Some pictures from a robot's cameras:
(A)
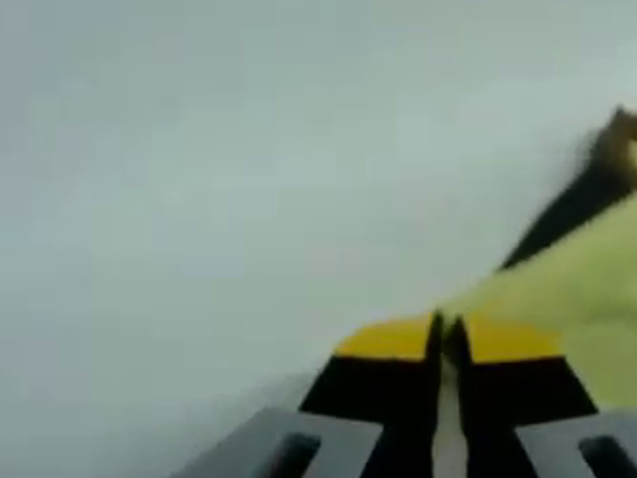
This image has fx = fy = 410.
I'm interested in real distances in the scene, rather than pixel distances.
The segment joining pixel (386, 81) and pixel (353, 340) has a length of 10.0 cm.
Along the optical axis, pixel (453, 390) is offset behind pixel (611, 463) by 8.2 cm.
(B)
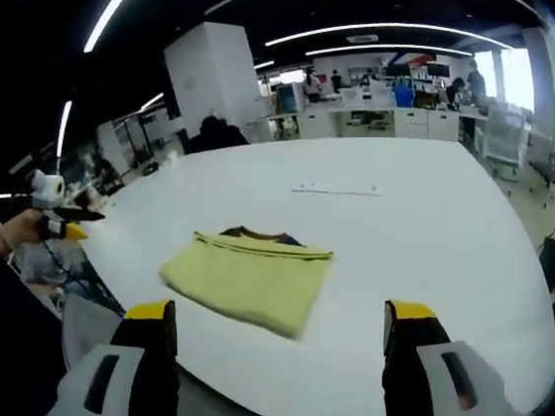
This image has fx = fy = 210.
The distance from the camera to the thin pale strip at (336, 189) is 62.0 cm.
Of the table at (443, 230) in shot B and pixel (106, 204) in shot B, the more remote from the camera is pixel (106, 204) in shot B.
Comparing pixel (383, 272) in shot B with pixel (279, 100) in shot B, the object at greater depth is pixel (279, 100) in shot B.
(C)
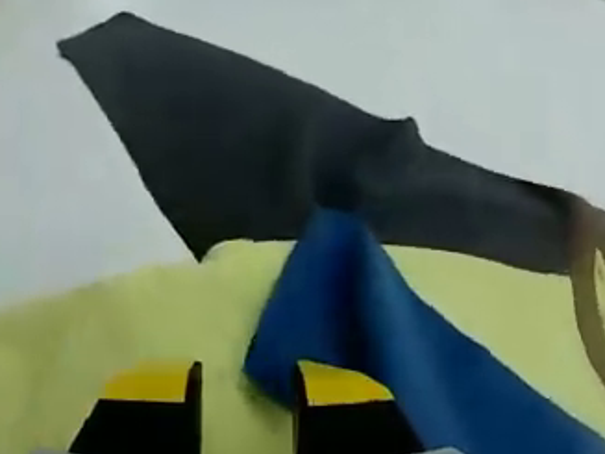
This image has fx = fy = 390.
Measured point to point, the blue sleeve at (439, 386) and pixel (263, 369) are 7.0 cm apart.
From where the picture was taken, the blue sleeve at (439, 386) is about 14.1 cm away.
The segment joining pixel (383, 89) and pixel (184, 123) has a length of 13.9 cm.
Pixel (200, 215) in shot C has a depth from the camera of 19.0 cm.
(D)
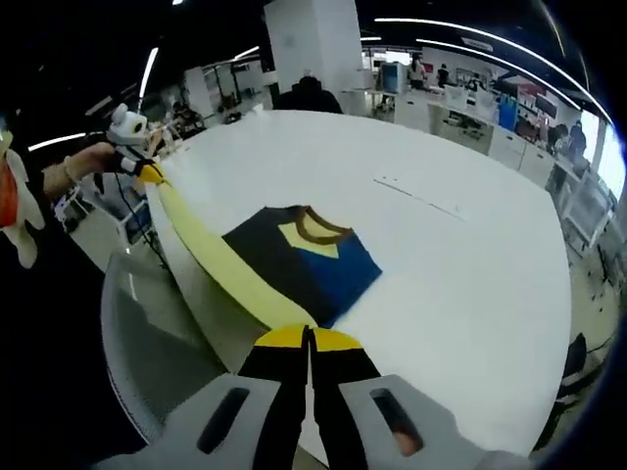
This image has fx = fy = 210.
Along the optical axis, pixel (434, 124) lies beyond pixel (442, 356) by 180.4 cm.
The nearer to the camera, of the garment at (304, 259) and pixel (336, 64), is the garment at (304, 259).
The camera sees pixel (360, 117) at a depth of 105.4 cm.
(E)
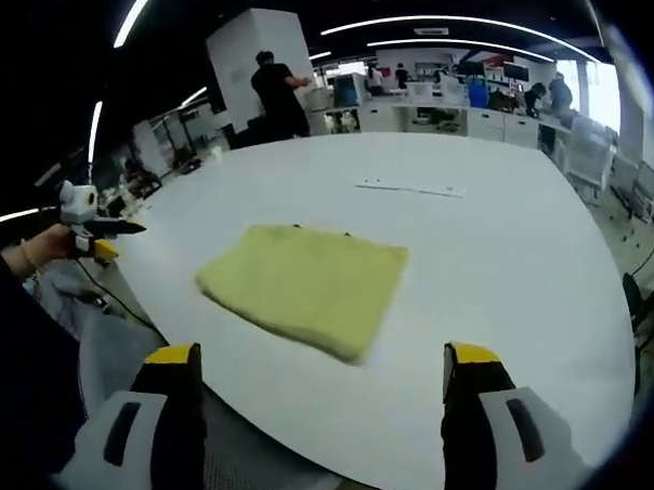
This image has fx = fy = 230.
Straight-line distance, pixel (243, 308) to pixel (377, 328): 21.2 cm.
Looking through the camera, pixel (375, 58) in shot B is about 456.6 cm away.
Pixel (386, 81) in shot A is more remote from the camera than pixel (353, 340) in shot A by 4.6 cm.
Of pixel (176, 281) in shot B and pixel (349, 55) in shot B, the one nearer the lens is pixel (176, 281) in shot B.
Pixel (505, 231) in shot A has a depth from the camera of 14.8 cm.
